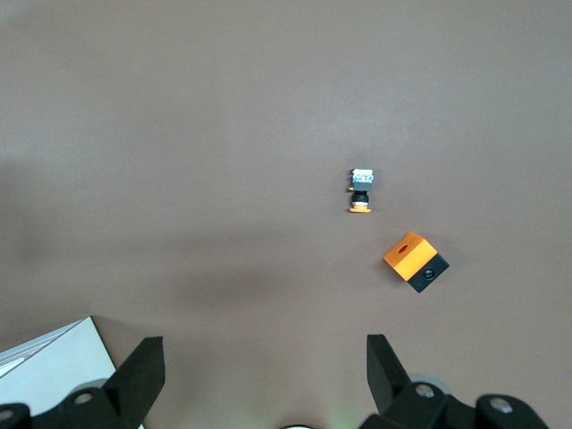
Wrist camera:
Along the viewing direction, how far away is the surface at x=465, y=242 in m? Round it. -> 0.65 metres
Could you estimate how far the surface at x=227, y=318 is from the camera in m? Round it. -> 0.68 metres
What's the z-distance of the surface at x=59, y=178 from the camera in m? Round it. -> 0.65 metres
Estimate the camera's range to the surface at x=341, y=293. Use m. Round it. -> 0.67 metres
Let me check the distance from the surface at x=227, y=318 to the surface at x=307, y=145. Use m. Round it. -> 0.37 metres
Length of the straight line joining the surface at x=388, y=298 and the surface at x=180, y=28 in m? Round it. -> 0.63 metres
